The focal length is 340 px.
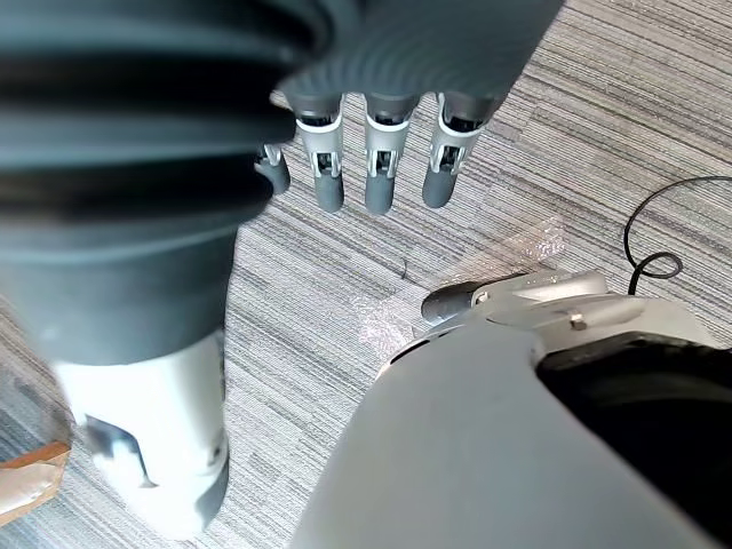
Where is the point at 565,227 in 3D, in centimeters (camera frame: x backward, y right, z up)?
(-53.3, 32.2, 9.4)

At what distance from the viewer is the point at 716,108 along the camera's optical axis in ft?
1.609

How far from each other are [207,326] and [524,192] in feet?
1.905

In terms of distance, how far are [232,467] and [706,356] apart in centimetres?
71.0

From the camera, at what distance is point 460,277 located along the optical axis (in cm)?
56.8

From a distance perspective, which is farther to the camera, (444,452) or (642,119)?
(642,119)

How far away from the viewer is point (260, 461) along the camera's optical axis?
2.100 feet

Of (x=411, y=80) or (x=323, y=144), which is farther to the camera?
(x=323, y=144)

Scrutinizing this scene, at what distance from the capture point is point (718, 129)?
490 mm

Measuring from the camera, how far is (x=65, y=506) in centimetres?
72.9

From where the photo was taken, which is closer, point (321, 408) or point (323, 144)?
point (323, 144)

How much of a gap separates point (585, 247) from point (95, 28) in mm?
621

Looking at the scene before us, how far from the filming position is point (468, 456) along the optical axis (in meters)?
0.110

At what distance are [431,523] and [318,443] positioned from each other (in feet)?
1.870

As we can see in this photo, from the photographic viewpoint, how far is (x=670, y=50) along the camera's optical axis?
501mm

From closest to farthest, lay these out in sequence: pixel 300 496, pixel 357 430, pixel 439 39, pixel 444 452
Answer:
pixel 439 39 → pixel 444 452 → pixel 357 430 → pixel 300 496

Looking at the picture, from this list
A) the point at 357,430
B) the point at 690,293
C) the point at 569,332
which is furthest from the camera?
the point at 690,293

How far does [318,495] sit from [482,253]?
49.7 centimetres

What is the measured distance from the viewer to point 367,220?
1.962 feet

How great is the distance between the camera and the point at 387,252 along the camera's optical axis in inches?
23.29

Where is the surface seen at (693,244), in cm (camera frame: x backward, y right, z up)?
(-49.9, 49.3, 6.4)

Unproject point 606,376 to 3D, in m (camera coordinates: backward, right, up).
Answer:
(-0.132, 0.095, -0.034)

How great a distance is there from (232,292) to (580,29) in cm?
71.8
